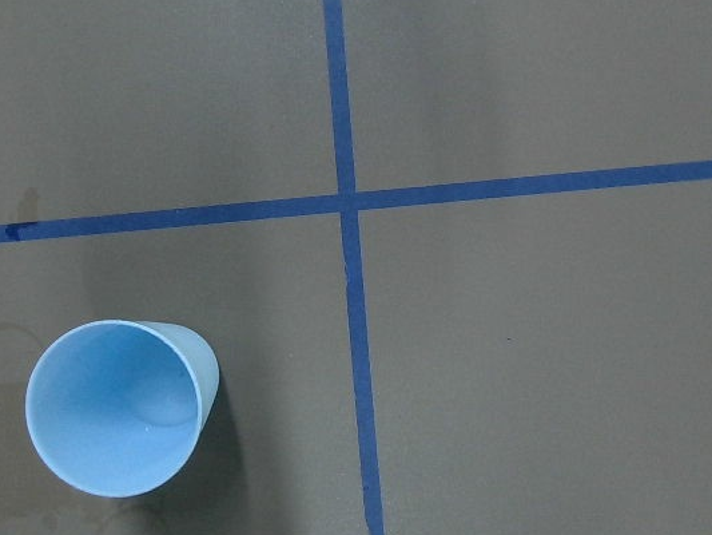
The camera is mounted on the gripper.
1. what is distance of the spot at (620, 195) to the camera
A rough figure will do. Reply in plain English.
Roughly 345 mm from the viewpoint.
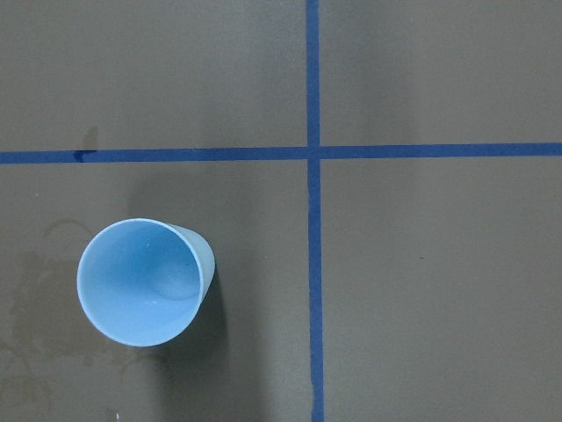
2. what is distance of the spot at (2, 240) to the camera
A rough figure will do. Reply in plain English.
Roughly 331 mm from the viewpoint.
